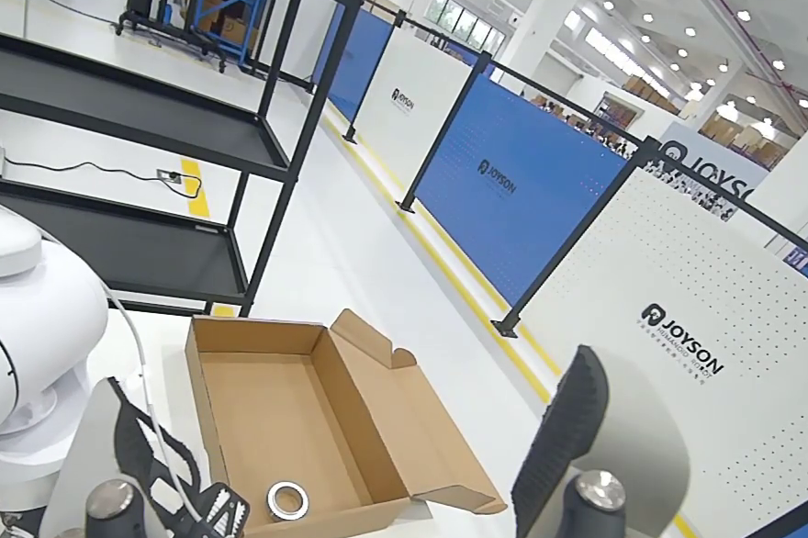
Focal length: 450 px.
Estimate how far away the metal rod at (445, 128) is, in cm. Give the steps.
Real span: about 100.6 cm
Endpoints: (404, 209), (486, 51)
Span in the image = sqrt((486 - 404)^2 + (209 - 51)^2) = 178 px
Depth = focal length * real span / span in the image = 450 * 100.6 / 178 = 254.3 cm
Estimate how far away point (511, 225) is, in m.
2.256
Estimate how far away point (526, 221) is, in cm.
219.5
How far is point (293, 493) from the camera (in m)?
0.543
